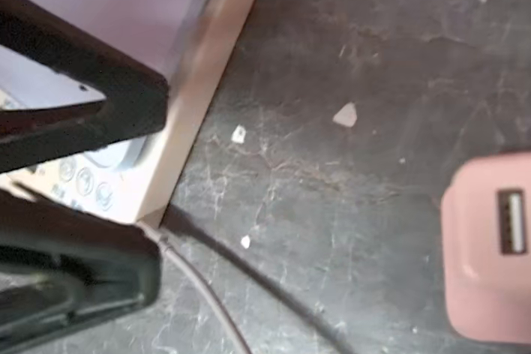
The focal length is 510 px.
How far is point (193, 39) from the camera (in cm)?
20.4
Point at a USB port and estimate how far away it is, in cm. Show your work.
Position in the image: (509, 199)
Opposite edges: (509, 189), (514, 254)
Apparent size = √((514 − 509)² + (254 − 189)²) = 65 px
Real size ≈ 1.2 cm
Depth = focal length × real size / apparent size = 510 × 1.2 / 65 = 9.4 cm
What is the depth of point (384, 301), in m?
0.184
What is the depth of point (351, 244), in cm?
19.2
